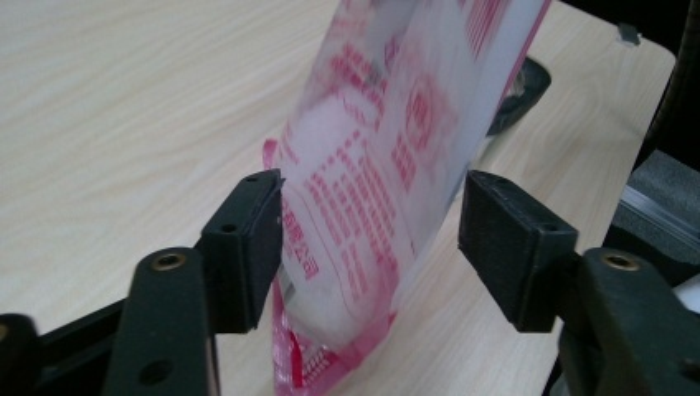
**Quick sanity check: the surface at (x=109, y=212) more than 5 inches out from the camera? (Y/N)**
Y.

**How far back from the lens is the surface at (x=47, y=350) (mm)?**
Roughly 61 millimeters.

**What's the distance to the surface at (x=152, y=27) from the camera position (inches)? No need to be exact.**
Roughly 12 inches.

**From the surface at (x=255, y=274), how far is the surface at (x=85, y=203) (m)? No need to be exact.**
Roughly 0.18 meters.

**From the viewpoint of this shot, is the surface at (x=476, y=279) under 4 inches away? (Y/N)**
N.

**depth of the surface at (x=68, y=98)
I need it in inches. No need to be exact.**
Roughly 10 inches.

